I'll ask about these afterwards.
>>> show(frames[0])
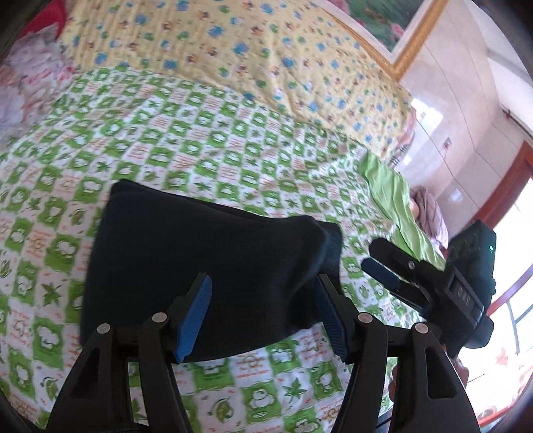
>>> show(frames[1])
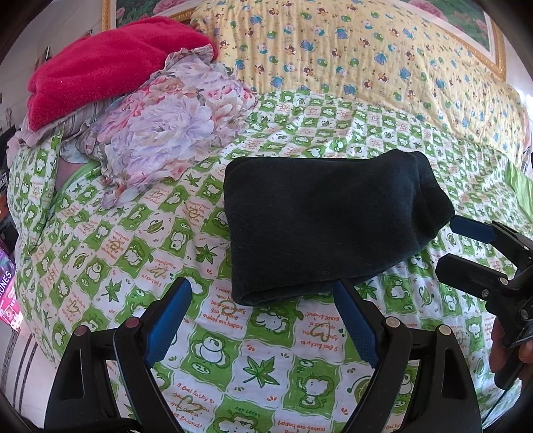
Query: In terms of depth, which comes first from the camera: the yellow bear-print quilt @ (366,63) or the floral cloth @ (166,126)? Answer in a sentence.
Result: Pretty sure it's the floral cloth.
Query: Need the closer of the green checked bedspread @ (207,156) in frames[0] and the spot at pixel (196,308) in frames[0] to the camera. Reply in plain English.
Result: The spot at pixel (196,308) in frames[0], by the look of it.
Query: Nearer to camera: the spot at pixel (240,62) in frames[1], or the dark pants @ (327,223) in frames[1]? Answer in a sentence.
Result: Pretty sure it's the dark pants @ (327,223) in frames[1].
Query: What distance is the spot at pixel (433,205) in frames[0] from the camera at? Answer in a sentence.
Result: It's roughly 120.6 cm from the lens.
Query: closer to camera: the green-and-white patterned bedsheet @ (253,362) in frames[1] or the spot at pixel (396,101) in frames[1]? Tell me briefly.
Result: The green-and-white patterned bedsheet @ (253,362) in frames[1], I think.
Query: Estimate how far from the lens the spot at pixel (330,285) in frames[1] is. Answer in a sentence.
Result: Its depth is about 14.2 cm.
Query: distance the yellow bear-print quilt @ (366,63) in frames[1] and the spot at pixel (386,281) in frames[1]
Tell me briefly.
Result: Roughly 53.9 cm in a straight line.
